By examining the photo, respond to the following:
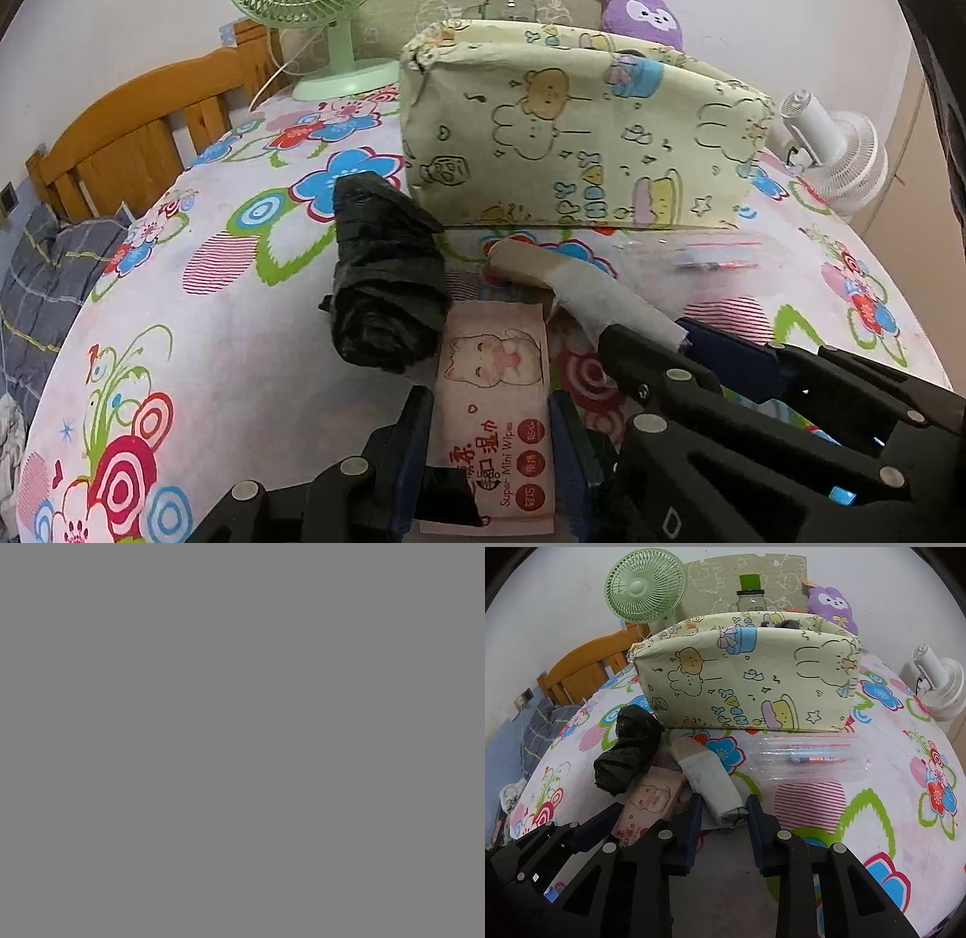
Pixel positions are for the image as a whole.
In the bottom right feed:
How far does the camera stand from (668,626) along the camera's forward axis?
42.1 cm

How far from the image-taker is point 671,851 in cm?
7.0

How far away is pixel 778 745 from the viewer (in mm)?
158

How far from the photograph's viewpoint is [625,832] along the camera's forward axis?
0.12 metres

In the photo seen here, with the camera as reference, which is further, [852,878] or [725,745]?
[725,745]

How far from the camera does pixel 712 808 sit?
110mm

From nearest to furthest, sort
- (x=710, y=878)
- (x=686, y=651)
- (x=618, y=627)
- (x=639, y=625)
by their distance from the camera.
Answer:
1. (x=710, y=878)
2. (x=686, y=651)
3. (x=639, y=625)
4. (x=618, y=627)

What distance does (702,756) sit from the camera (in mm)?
140

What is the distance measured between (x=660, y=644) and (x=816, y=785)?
16.4 centimetres

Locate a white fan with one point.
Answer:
[938,685]

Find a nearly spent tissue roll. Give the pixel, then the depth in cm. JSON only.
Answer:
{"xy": [709, 784], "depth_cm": 12.1}

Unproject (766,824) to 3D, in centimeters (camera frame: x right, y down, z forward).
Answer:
(2.1, 3.6, 8.8)

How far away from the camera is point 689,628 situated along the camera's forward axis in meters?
0.22

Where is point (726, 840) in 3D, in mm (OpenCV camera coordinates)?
(1, 59, 115)

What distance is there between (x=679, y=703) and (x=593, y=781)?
0.13 meters

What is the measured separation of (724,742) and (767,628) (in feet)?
0.35

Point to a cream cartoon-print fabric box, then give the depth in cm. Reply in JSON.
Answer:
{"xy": [749, 678], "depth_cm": 13.5}

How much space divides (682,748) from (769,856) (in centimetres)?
10.9

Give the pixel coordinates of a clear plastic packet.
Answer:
(809, 759)

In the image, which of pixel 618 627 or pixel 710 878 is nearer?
pixel 710 878

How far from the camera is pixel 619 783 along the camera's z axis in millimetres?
127
